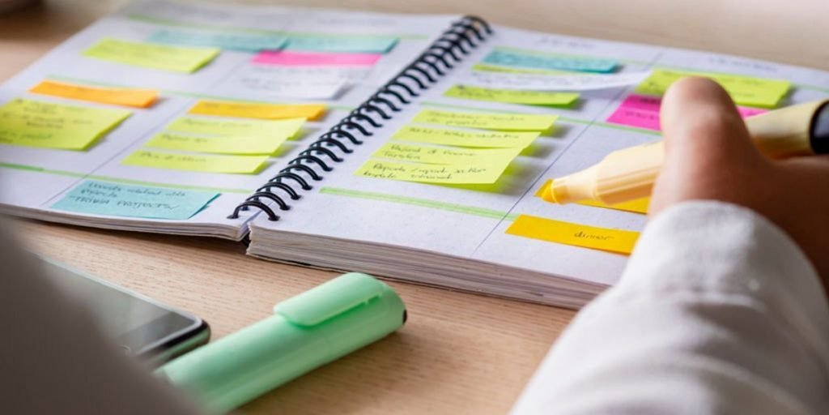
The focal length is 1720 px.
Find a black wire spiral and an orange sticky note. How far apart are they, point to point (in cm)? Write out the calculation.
Black wire spiral: pixel (372, 105), depth ≈ 82.8 cm
Orange sticky note: pixel (575, 233), depth ≈ 70.0 cm
Difference in the image plane ≈ 10.4 cm
Depth difference = 82.8 - 70.0 = 12.8 cm
Straight-line distance = sqrt(difference in the image plane^2 + depth difference^2) = sqrt(10.4^2 + 12.8^2) = 16.5 cm
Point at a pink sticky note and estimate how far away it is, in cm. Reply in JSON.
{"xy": [650, 113], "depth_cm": 80.9}
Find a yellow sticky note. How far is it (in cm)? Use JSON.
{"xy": [729, 82], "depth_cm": 84.3}
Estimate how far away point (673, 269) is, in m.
0.554
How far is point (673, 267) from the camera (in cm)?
55.5
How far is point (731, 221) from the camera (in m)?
0.571
